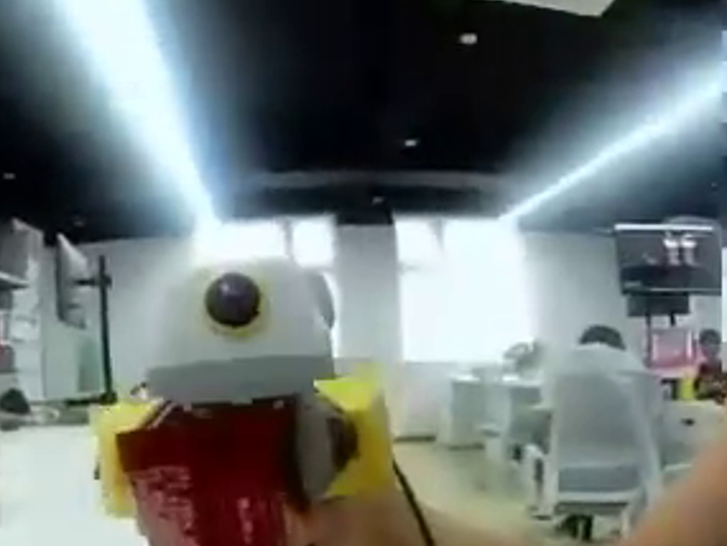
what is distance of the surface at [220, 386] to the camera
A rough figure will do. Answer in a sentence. From the lens, the surface at [220, 386] is about 0.2 meters away.
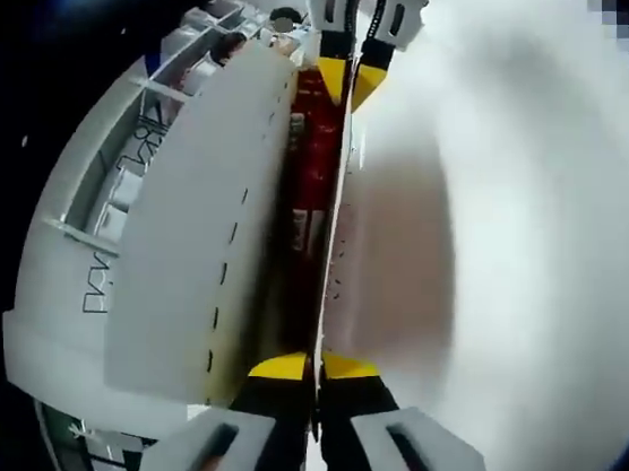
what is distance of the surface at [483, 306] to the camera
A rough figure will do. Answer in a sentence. From the lens, the surface at [483, 306] is about 0.1 meters away.
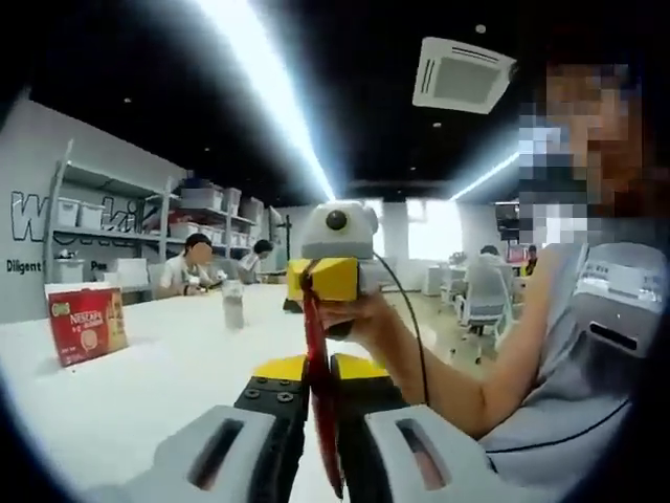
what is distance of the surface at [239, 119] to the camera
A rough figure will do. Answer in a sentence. From the lens, the surface at [239, 119] is about 2.3 meters away.
